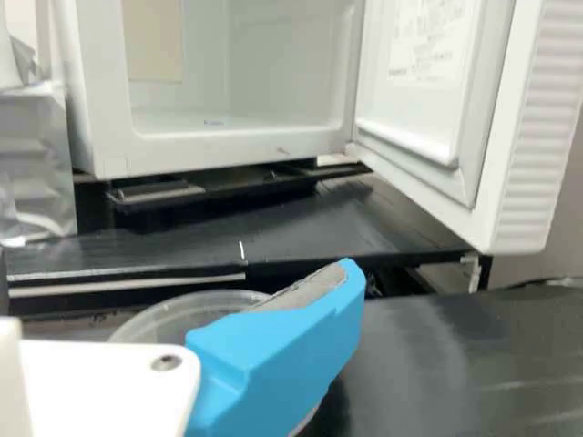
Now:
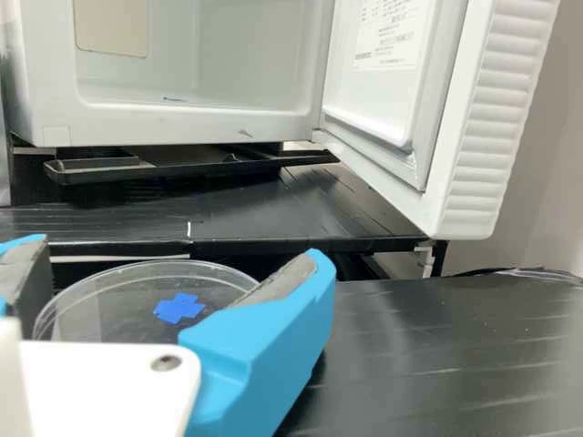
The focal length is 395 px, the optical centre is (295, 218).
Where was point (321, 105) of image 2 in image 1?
[353, 118]
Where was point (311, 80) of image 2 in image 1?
[344, 95]
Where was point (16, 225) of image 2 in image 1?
[84, 252]
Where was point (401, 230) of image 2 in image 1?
[446, 242]
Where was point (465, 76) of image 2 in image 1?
[511, 96]
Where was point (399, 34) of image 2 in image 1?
[437, 53]
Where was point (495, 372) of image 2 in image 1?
[559, 386]
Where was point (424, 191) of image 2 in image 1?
[473, 207]
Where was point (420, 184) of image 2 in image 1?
[469, 200]
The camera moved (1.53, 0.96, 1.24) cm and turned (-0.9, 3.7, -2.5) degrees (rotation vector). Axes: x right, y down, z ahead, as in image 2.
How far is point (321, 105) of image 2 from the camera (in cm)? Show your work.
Match in image 1: (353, 118)
Lens distortion: small
Corrected for the turn = (353, 118) rotated by (0.9, -3.7, 2.5) degrees = (332, 114)
Parallax in x = 332 − 321 = 11 px
Pixels from centre = 332 − 295 = 37 px
Depth = (focal length × move right − pixels from centre × move ahead) ÷ parallax = (395 × 1.53 − 37 × 1.24) ÷ 11 = (604.35 − 45.88) ÷ 11 = 558.47 ÷ 11 = 50.8 cm
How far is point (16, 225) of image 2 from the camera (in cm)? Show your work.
Match in image 1: (84, 252)
Lens distortion: small
Corrected for the turn = (84, 252) rotated by (0.9, -3.7, 2.5) degrees = (49, 237)
Parallax in x = 49 − 16 = 33 px
Pixels from centre = 49 − 295 = -246 px
Depth = (focal length × move right − pixels from centre × move ahead) ÷ parallax = (395 × 1.53 − (-246) × 1.24) ÷ 33 = (604.35 − (-305.04)) ÷ 33 = 909.39 ÷ 33 = 27.6 cm
